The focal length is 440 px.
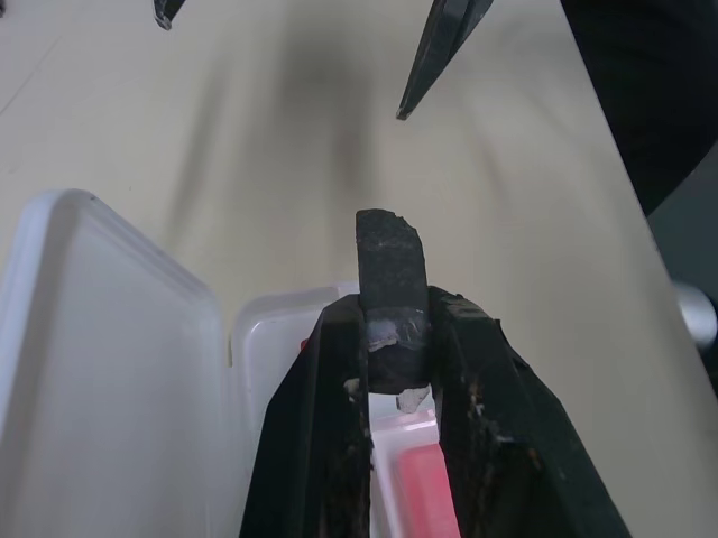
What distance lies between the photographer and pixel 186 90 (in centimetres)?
27.7

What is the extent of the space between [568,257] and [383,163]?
11.0cm

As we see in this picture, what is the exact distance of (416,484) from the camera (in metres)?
0.157

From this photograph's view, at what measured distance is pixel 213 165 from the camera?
0.803ft

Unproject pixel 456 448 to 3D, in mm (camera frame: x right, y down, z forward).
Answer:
(16, 29, 71)

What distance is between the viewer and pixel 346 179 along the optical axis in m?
0.242

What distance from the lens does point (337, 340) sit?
7.4cm

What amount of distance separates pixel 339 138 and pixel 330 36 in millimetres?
104

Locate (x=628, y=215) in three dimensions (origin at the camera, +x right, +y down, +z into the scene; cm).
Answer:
(14.6, -3.0, 23.8)

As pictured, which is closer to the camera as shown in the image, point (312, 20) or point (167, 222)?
point (167, 222)

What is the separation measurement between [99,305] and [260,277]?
9.5 centimetres

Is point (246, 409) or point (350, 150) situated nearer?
point (246, 409)

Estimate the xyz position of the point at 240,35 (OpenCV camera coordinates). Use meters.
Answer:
(-0.084, -0.167, 0.310)

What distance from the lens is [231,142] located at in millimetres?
254

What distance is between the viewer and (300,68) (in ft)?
0.956

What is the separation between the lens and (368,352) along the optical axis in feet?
0.268

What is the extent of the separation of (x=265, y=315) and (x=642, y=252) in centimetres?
19.2

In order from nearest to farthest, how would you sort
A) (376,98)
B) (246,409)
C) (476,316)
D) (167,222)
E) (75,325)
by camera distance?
(476,316)
(75,325)
(246,409)
(167,222)
(376,98)

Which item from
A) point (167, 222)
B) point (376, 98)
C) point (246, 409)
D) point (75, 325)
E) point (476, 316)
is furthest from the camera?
point (376, 98)

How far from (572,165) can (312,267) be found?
164 millimetres

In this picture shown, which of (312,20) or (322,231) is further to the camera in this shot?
(312,20)

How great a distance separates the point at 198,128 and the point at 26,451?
0.704 feet

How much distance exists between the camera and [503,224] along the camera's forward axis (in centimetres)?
23.0
